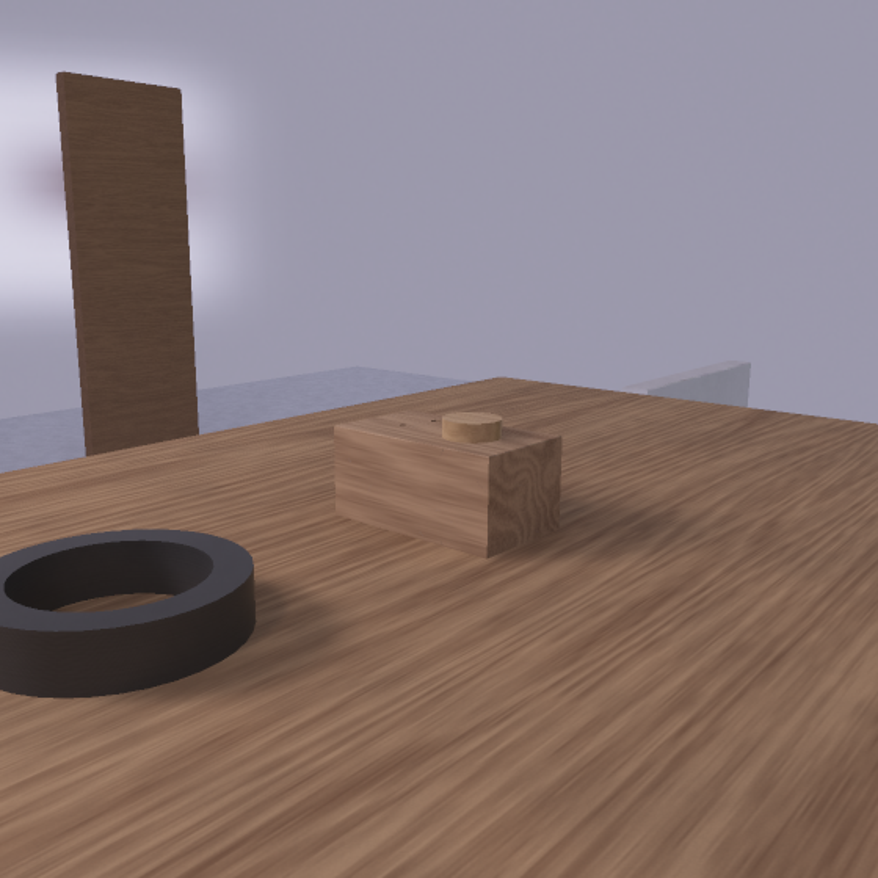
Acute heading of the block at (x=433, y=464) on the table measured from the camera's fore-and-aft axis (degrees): 49
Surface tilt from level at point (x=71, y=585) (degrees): 90
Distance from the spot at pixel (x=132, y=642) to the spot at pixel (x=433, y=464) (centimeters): 18
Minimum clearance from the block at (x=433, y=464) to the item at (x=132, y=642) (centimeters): 11
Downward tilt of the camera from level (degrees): 13
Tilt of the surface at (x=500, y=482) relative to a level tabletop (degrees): 90
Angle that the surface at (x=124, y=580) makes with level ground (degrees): 90
